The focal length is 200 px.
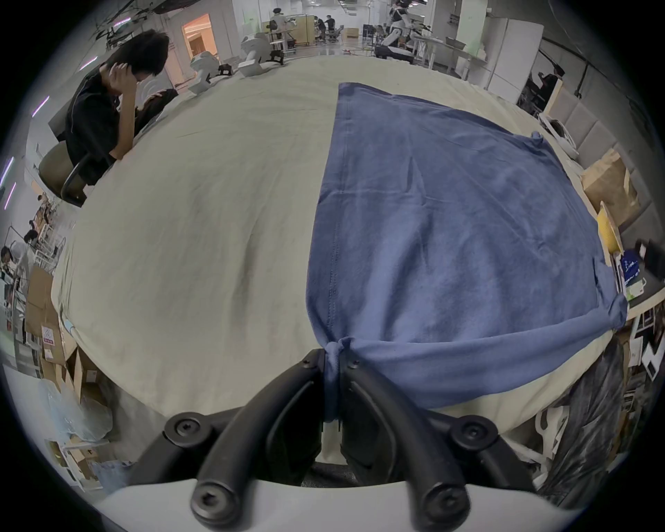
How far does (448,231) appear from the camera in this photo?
0.495 feet

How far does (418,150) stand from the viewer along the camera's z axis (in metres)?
0.195

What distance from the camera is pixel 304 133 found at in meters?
0.206

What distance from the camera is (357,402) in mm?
70

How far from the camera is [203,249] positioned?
0.144 m

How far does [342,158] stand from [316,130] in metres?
0.072

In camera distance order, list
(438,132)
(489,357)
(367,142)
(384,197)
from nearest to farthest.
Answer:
(489,357) < (384,197) < (367,142) < (438,132)

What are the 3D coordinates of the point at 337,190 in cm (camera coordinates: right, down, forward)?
(0.4, -6.8, 16.6)

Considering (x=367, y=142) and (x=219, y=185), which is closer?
(x=219, y=185)

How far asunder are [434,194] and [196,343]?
0.239 metres

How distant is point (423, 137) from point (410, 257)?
19.2cm

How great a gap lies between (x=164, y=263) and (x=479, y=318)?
0.898ft

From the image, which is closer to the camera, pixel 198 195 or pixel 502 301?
pixel 502 301

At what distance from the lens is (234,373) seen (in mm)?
108

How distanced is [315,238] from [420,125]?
0.250 m

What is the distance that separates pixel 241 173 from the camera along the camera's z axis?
179mm

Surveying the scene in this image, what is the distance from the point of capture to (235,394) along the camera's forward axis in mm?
103

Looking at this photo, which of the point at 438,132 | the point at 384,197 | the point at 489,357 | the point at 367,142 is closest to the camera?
the point at 489,357

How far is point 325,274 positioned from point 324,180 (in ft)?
0.300

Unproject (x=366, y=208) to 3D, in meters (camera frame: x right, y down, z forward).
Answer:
(0.028, -0.049, 0.158)

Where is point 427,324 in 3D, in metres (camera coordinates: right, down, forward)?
(0.065, 0.040, 0.122)

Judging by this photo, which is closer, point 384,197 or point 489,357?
point 489,357

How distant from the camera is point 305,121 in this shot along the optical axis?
221 millimetres
